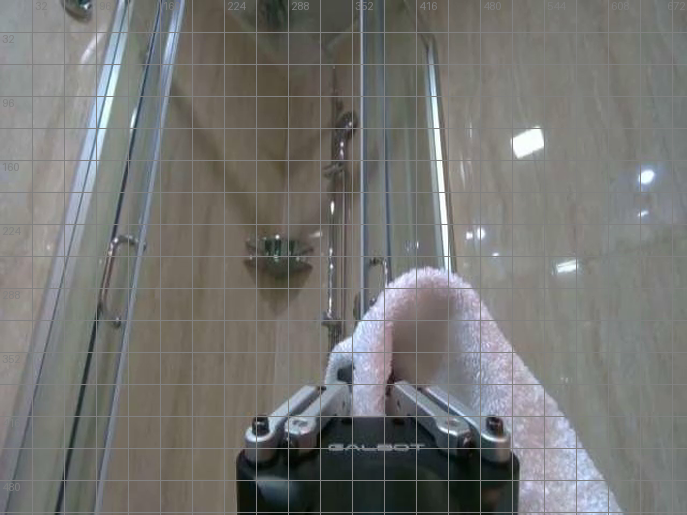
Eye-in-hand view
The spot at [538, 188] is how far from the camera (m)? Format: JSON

{"answer_m": 1.099}

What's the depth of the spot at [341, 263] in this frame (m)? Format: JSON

{"answer_m": 1.523}

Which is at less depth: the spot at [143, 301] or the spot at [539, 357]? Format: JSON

{"answer": "spot at [539, 357]"}

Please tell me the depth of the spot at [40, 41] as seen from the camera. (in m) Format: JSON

{"answer_m": 1.106}

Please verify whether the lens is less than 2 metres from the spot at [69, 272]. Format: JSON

{"answer": true}

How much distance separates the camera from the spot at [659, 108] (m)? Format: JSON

{"answer_m": 0.953}

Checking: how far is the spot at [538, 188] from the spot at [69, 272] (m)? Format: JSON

{"answer_m": 1.447}

